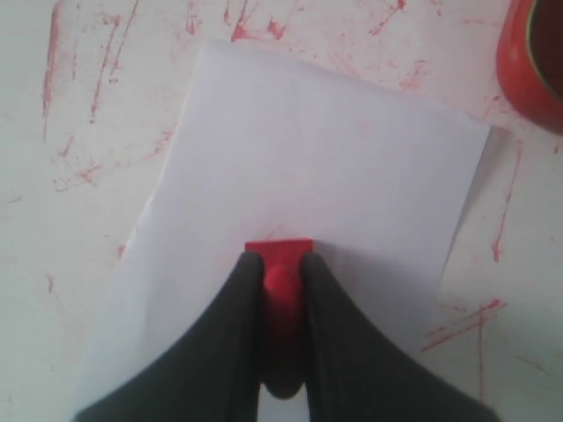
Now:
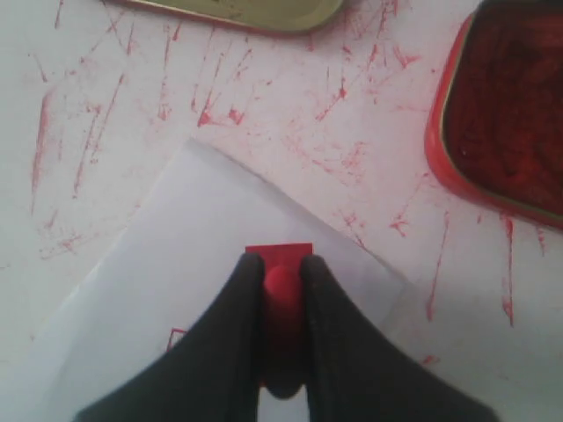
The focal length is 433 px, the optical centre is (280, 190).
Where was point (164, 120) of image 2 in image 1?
[192, 34]
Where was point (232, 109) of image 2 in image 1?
[272, 21]
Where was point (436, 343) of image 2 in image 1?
[505, 285]
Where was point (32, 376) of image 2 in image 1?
[51, 319]
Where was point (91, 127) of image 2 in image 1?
[108, 42]
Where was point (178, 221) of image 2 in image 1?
[211, 150]
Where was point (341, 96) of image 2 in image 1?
[399, 7]
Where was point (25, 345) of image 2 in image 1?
[43, 285]
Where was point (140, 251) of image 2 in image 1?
[169, 183]
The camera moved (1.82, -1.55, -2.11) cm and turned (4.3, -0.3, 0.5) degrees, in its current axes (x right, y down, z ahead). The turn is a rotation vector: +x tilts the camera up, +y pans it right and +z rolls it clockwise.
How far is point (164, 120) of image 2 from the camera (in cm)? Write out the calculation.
In image 1: (192, 34)
Lens distortion: small
Without the rotation = (192, 34) rotated by (-4.3, 0.3, -0.5) degrees = (195, 71)
Shift in y = 71 - 120 = -49 px
Pixels from centre = 71 - 190 = -119 px
Depth = (focal length * move down - pixels from centre * move ahead) / shift = (433 * (-1.55) - (-119) * (-2.11)) / (-49) = (-671.15 - 251.09) / (-49) = -922.24 / (-49) = 18.8 cm
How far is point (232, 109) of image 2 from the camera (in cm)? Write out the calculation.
In image 1: (272, 21)
Lens distortion: small
Without the rotation = (272, 21) rotated by (-4.3, 0.3, -0.5) degrees = (273, 58)
Shift in y = 58 - 109 = -51 px
Pixels from centre = 58 - 190 = -132 px
Depth = (focal length * move down - pixels from centre * move ahead) / shift = (433 * (-1.55) - (-132) * (-2.11)) / (-51) = (-671.15 - 278.52) / (-51) = -949.67 / (-51) = 18.6 cm
